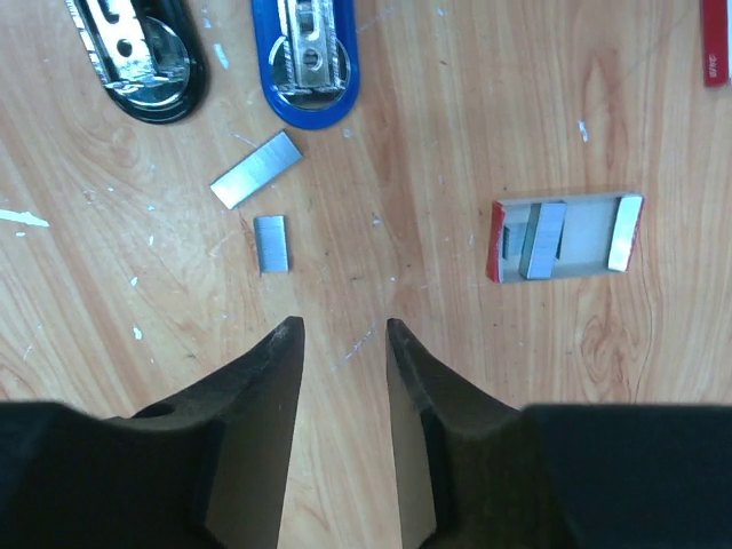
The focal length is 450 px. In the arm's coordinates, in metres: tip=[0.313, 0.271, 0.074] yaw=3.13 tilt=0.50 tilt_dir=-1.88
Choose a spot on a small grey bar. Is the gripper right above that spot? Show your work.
Small grey bar: pixel (278, 153)
Going straight down, the gripper lands at: (328, 266)
Error right in the image ≈ -0.019 m
Error up in the image ≈ 0.052 m
Image right, in the arm's axes = (cos(yaw), sin(yaw)) = (cos(3.13), sin(3.13)) = (-1.000, 0.012)
Image up, in the arm's axes = (-sin(yaw), cos(yaw)) = (-0.012, -1.000)
Move = error right × image right + error up × image up = -0.019 × (-1.000, 0.012) + 0.052 × (-0.012, -1.000) = (0.018, -0.052) m
New position = tip + move = (0.313, 0.271) + (0.018, -0.052) = (0.331, 0.219) m
Length of the move = √(0.018² + (-0.052)²) = 0.055 m
Lined up (within 0.02 m)? 0.055 ≥ 0.02, so no
